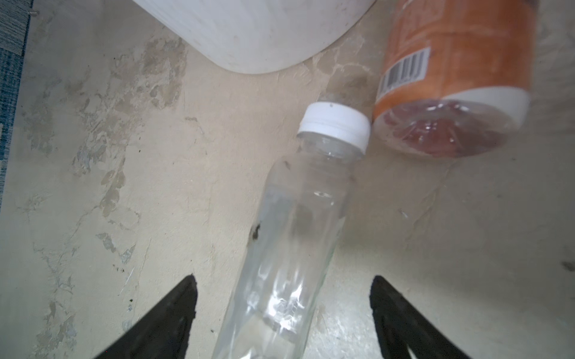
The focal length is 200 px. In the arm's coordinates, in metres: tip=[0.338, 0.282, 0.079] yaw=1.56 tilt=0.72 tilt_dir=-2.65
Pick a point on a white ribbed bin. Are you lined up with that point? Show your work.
White ribbed bin: pixel (256, 36)
Spot straight below the gripper: (282, 292)
Offset right in the picture ≈ -0.020 m
Offset up in the picture ≈ 0.139 m
Picture right, in the arm's axes = (cos(yaw), sin(yaw)) = (cos(1.56), sin(1.56)) = (0.011, 1.000)
Picture up, in the arm's axes = (-sin(yaw), cos(yaw)) = (-1.000, 0.011)
Move = offset right · picture right + offset up · picture up = -0.020 · (0.011, 1.000) + 0.139 · (-1.000, 0.011) = (-0.139, -0.018) m
Goal = tip + move = (0.338, 0.282) + (-0.139, -0.018) = (0.199, 0.264) m
Distance to move = √((-0.139)² + (-0.018)²) = 0.140 m
Lined up (within 0.02 m)? 0.140 ≥ 0.02, so no
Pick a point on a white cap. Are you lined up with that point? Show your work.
White cap: pixel (330, 118)
Spot straight below the gripper: (282, 292)
Offset right in the picture ≈ 0.024 m
Offset up in the picture ≈ 0.078 m
Picture right, in the arm's axes = (cos(yaw), sin(yaw)) = (cos(1.56), sin(1.56)) = (0.011, 1.000)
Picture up, in the arm's axes = (-sin(yaw), cos(yaw)) = (-1.000, 0.011)
Move = offset right · picture right + offset up · picture up = 0.024 · (0.011, 1.000) + 0.078 · (-1.000, 0.011) = (-0.078, 0.025) m
Goal = tip + move = (0.338, 0.282) + (-0.078, 0.025) = (0.260, 0.307) m
Distance to move = √((-0.078)² + 0.025²) = 0.082 m
Lined up (within 0.02 m)? 0.082 ≥ 0.02, so no
